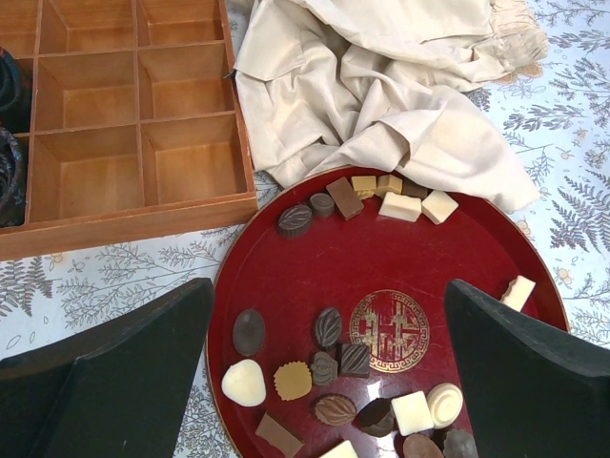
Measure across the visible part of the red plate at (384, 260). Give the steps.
Physical size ≈ 29.4 cm
Opposite edges: (218, 411), (495, 209)
Apparent size = √((495 - 218)² + (411 - 209)²) = 343 px
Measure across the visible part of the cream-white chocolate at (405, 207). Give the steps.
Physical size ≈ 3.6 cm
Opposite edges: (383, 202), (421, 211)
Apparent size = √((421 - 383)² + (211 - 202)²) = 39 px
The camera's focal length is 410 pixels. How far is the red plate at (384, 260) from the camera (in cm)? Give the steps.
Depth = focal length × physical size / apparent size = 410 × 29.4 / 343 = 35.1 cm
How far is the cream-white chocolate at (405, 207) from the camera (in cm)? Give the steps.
Depth = focal length × physical size / apparent size = 410 × 3.6 / 39 = 37.8 cm
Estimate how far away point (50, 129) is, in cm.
36.0
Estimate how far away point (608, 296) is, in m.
0.391
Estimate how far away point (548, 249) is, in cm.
40.3
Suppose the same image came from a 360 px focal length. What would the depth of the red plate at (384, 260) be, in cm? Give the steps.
Depth = focal length × physical size / apparent size = 360 × 29.4 / 343 = 30.9 cm
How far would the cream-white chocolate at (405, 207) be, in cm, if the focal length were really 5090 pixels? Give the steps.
Depth = focal length × physical size / apparent size = 5090 × 3.6 / 39 = 469.8 cm
